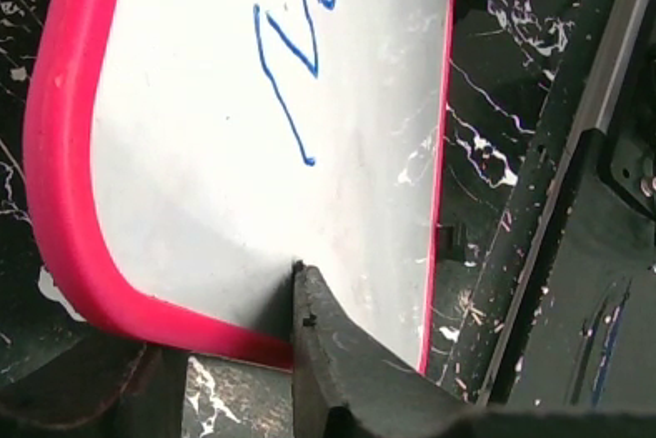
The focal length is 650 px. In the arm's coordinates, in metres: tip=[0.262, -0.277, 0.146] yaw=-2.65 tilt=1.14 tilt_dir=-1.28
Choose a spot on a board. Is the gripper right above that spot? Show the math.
Board: pixel (237, 92)
Where the gripper would land: (233, 283)
Error right in the image: about -0.016 m
Error up in the image: about 0.029 m
Image right, in the arm's axes = (cos(yaw), sin(yaw)) = (cos(-2.65), sin(-2.65)) = (-0.882, -0.472)
Image up, in the arm's axes = (-sin(yaw), cos(yaw)) = (0.472, -0.882)
Move = error right * image right + error up * image up = -0.016 * (-0.882, -0.472) + 0.029 * (0.472, -0.882) = (0.028, -0.018) m
Goal = tip + move = (0.262, -0.277) + (0.028, -0.018) = (0.290, -0.295) m
Length of the move = sqrt(0.028^2 + (-0.018)^2) = 0.033 m
Lined up (within 0.02 m)? 0.033 >= 0.02, so no
